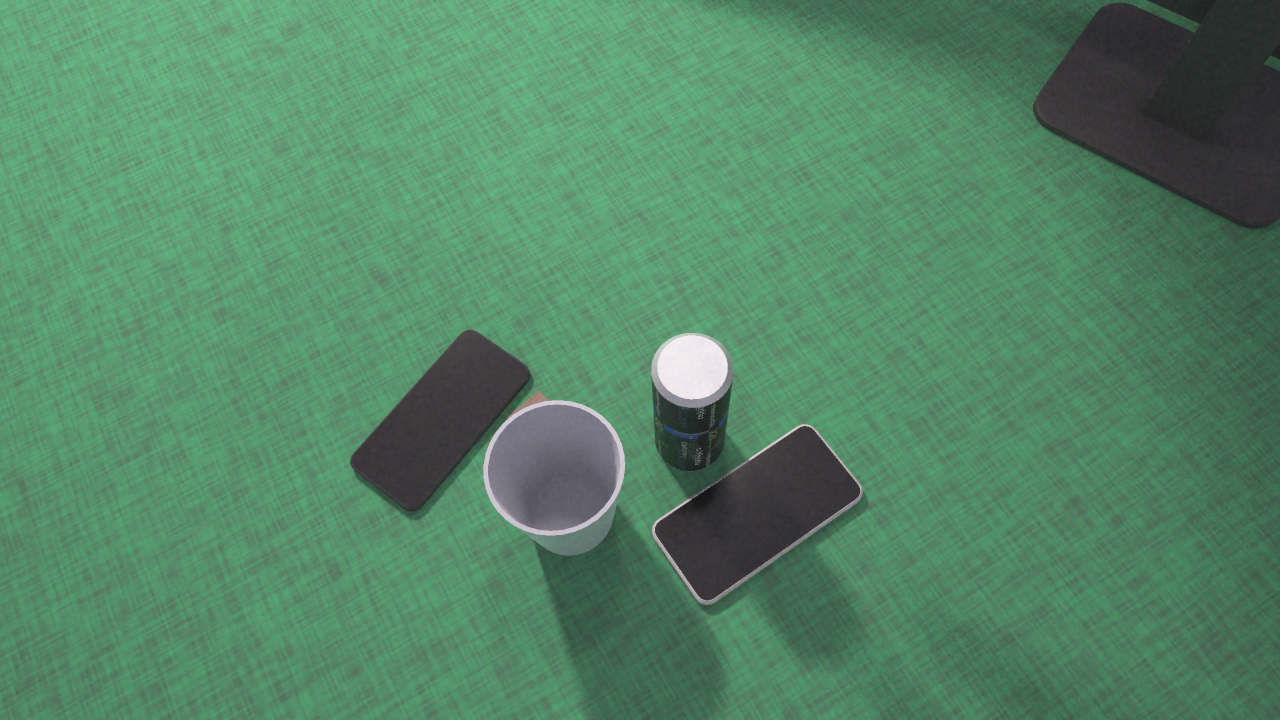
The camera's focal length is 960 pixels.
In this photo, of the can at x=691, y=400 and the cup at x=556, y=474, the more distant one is the cup.
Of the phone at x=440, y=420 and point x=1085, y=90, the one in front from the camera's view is the phone at x=440, y=420.
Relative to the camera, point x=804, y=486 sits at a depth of 708 millimeters.
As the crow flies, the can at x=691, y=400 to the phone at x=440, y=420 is 231 millimeters.
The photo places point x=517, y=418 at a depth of 633 millimeters.
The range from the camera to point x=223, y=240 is 827 millimeters.
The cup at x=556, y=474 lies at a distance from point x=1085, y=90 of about 577 millimeters.
